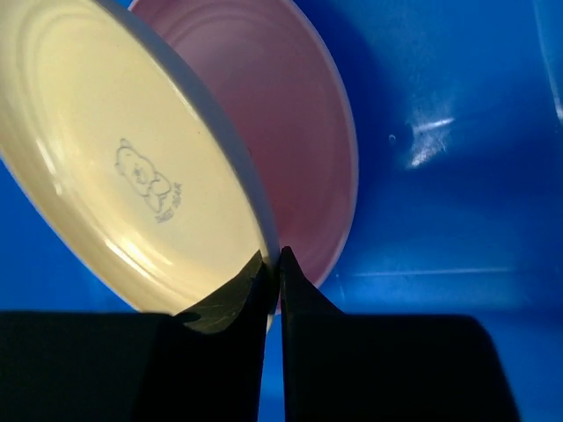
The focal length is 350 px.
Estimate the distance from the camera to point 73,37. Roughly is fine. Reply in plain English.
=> Relative to the camera, point 73,37 sits at a depth of 0.14 meters.
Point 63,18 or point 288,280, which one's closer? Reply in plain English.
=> Between point 288,280 and point 63,18, the one closer to the camera is point 288,280.
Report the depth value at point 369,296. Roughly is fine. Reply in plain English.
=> Measured from the camera, point 369,296 is 0.19 meters away.
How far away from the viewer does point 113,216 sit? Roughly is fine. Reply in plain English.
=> From the viewpoint of this photo, point 113,216 is 0.21 meters away.
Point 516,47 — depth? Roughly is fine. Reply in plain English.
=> The depth of point 516,47 is 0.13 meters.
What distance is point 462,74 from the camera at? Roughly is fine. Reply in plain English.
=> The scene depth at point 462,74 is 0.14 meters.
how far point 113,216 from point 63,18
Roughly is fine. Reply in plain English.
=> From point 113,216 to point 63,18 it is 0.11 meters.
